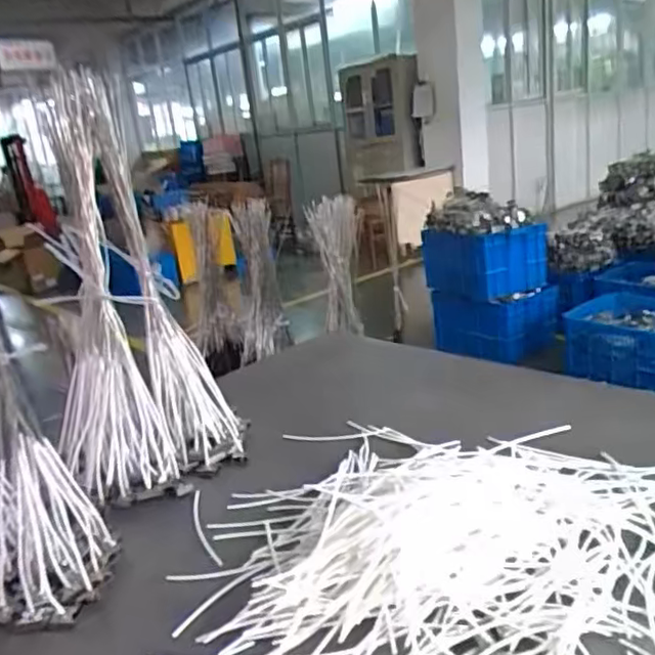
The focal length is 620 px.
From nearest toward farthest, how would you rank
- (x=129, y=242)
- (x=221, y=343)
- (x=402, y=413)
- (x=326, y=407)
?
(x=129, y=242) < (x=402, y=413) < (x=326, y=407) < (x=221, y=343)

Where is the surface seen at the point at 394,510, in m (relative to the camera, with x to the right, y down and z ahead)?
(0.075, 0.204, 0.696)

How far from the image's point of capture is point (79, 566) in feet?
2.565

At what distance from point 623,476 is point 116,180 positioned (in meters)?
0.851

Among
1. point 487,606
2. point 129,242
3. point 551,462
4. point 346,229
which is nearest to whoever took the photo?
point 487,606

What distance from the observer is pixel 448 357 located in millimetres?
1365

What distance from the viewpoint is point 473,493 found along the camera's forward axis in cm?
74.5

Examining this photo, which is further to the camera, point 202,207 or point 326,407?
point 202,207

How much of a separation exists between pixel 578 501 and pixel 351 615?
31.6 centimetres

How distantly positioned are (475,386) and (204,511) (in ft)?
1.978

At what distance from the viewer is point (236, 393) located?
159.8 cm

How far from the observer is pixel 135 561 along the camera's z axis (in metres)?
0.817

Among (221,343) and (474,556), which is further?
(221,343)

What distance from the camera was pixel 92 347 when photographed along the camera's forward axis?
3.311ft

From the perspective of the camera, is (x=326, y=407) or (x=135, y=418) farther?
(x=326, y=407)

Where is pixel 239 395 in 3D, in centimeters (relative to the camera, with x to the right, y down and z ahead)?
(-22.3, 17.4, 159.4)

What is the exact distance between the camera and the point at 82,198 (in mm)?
935

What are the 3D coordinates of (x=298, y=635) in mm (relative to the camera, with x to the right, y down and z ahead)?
(-30, 318, 645)

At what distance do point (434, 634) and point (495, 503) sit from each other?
17.6 cm

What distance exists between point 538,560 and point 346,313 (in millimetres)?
1369

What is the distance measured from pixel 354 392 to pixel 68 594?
83.3 centimetres

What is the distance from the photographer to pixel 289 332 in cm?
241.7

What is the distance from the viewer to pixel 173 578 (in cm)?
77.5
